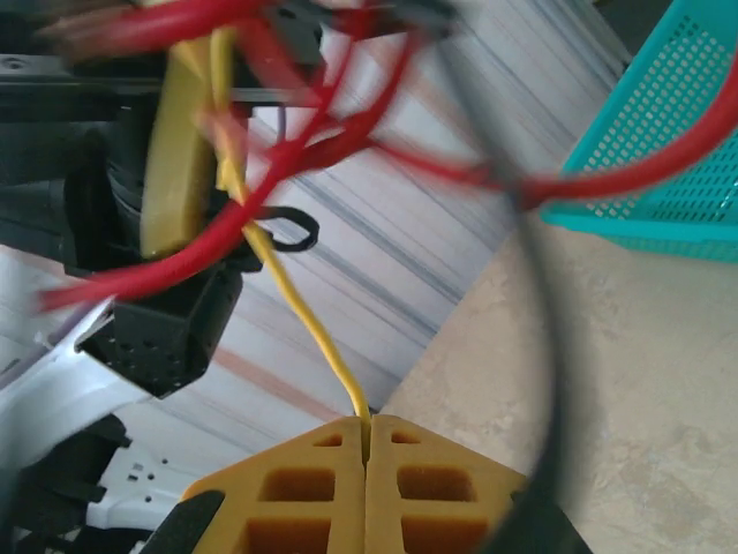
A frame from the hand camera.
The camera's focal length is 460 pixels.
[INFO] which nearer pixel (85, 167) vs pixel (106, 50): pixel (106, 50)
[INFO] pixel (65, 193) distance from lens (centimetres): 18.7
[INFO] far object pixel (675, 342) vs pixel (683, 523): pixel (675, 342)
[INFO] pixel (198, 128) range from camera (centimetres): 14.8
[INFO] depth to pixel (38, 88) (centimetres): 12.2
